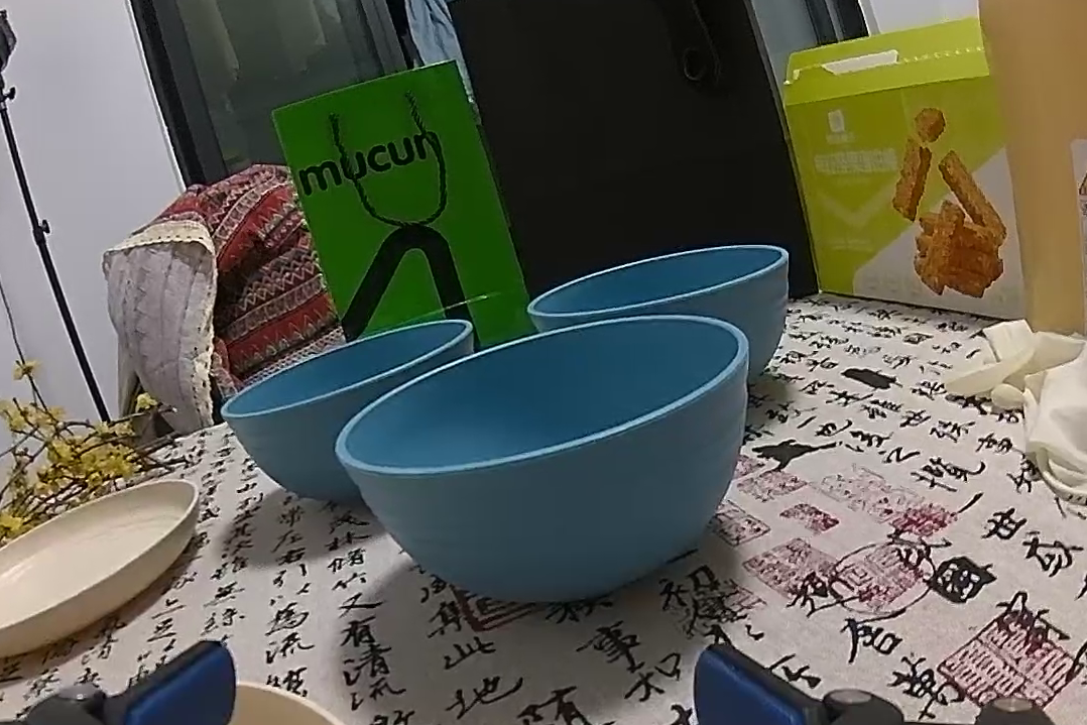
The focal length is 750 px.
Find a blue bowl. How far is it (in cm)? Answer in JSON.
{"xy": [552, 467], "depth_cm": 20.1}
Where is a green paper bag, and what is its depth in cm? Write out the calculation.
Pixel: (389, 157)
Edge pixels: (316, 247), (497, 192)
Apparent span = √((497 − 316)² + (247 − 192)²) = 189 px
True span ≈ 17.0 cm
Distance = focal length × true span / apparent span = 750 × 17.0 / 189 = 67.5 cm
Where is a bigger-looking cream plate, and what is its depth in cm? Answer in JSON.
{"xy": [75, 549], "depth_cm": 48.3}
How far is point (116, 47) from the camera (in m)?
1.688
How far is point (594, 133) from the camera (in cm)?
58.4
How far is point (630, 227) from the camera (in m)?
0.609
